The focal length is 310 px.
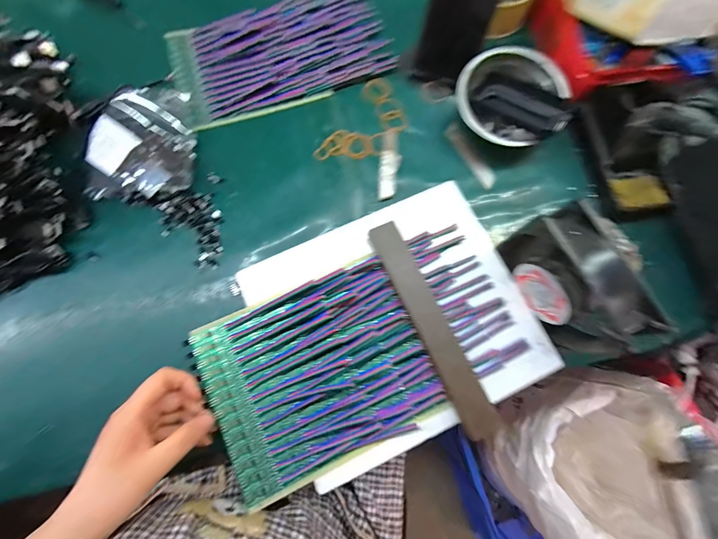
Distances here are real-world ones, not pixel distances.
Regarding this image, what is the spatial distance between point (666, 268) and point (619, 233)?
90 millimetres

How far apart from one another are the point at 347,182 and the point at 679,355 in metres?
0.489

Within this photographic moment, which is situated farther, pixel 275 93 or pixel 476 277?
pixel 275 93

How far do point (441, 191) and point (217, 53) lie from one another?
0.362 meters

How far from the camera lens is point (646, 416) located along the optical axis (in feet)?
1.920

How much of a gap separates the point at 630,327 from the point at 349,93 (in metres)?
0.397

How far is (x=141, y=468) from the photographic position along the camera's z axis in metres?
0.226

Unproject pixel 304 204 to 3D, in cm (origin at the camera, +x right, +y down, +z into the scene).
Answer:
(-6.7, -7.9, 37.6)

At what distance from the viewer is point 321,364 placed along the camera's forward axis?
28.9 cm

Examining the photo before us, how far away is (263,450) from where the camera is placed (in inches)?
10.59

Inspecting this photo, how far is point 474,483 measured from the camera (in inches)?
29.67

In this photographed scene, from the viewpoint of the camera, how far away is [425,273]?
0.313 metres

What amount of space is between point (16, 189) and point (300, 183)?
0.286 m

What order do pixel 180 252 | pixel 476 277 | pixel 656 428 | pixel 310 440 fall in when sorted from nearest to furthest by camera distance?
pixel 310 440, pixel 476 277, pixel 180 252, pixel 656 428

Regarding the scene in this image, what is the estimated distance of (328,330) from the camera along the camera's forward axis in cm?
29.4

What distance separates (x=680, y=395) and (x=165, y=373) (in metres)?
0.847

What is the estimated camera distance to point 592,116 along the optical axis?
375 mm

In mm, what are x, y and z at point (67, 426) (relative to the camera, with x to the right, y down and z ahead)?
(-307, 165, 323)

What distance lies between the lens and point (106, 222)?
362mm

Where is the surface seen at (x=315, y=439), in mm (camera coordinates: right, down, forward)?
(-39, 151, 273)

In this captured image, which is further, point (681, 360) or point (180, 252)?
point (681, 360)

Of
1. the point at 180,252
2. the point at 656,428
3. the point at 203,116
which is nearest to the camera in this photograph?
the point at 180,252

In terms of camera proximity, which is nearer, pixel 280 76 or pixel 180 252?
pixel 180 252
